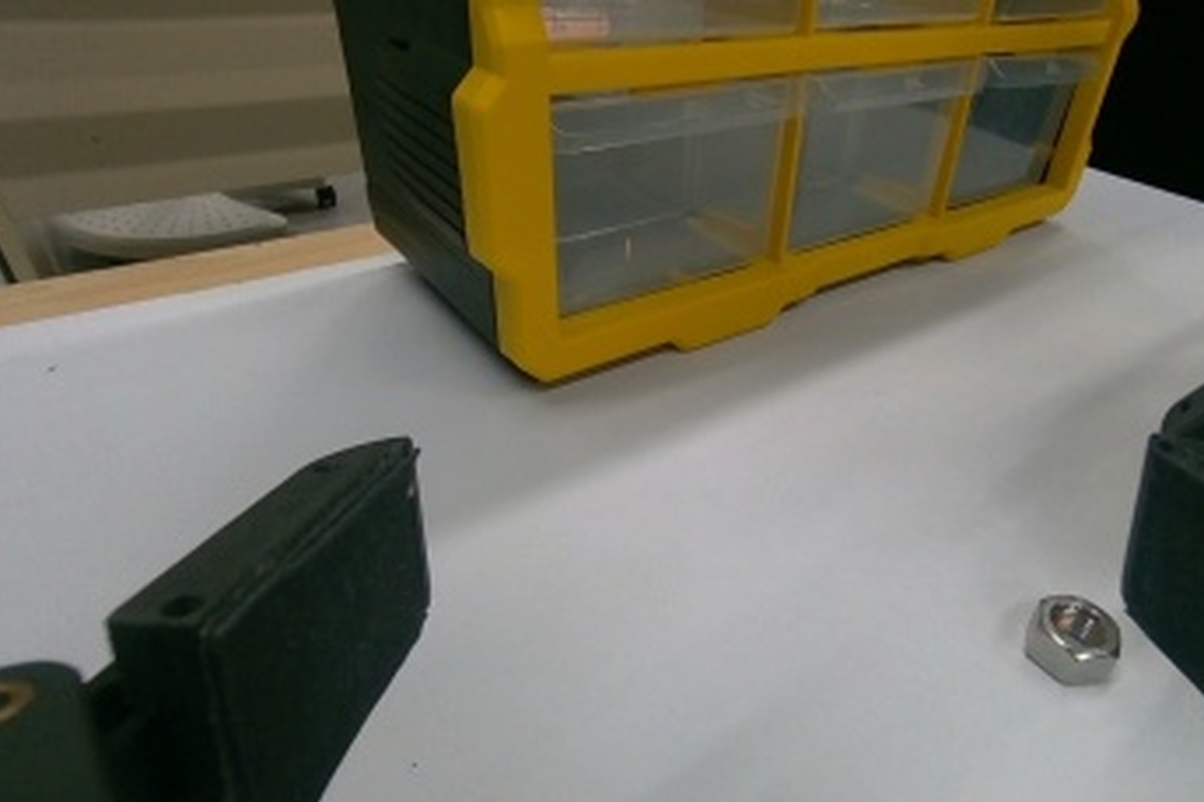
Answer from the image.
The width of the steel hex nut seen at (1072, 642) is 0.9 inches.
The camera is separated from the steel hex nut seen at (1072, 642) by 7.7 inches.
